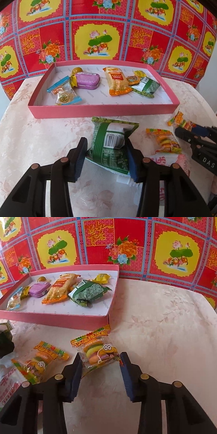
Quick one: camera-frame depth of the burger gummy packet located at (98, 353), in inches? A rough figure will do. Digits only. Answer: 4
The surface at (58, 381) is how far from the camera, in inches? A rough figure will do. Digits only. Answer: 3
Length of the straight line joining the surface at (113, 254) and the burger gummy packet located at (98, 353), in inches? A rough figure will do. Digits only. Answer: 9
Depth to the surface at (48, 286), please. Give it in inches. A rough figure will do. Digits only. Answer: 9
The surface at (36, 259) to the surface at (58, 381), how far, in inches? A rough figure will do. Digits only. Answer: 13
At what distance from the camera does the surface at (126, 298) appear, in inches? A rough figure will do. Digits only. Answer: 8
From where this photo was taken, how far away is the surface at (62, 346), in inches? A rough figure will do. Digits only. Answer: 5
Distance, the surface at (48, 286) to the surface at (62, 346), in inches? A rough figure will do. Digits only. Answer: 6
